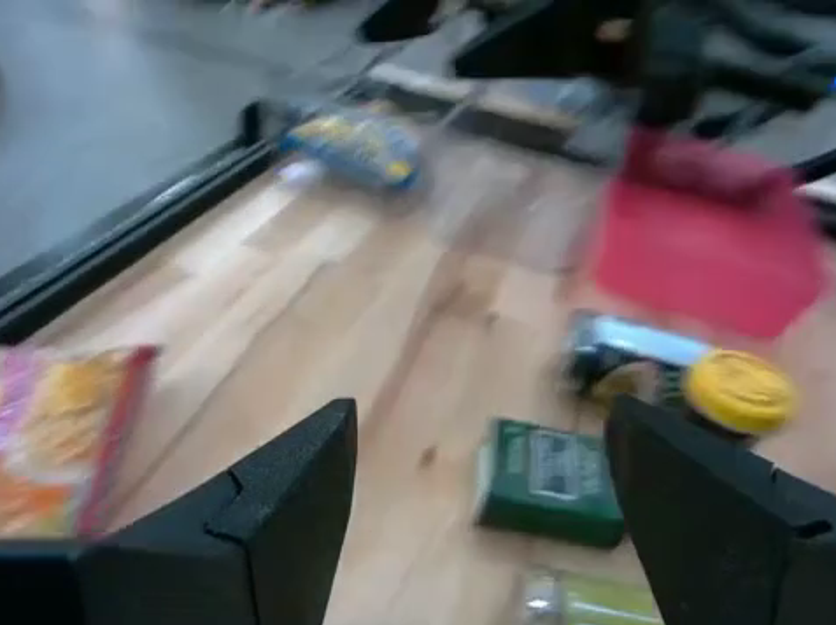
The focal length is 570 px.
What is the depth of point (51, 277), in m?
0.395
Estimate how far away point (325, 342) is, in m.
0.411
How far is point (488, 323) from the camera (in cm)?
45.1
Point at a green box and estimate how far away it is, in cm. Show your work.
Location: (545, 491)
Endpoints: (543, 535), (562, 432)
Apparent size = sqrt((562 - 543)**2 + (535 - 432)**2) = 105 px
Physical size ~ 5.8 cm
Depth = focal length * physical size / apparent size = 570 * 5.8 / 105 = 31.5 cm
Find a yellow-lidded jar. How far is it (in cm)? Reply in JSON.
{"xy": [740, 394], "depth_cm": 26.7}
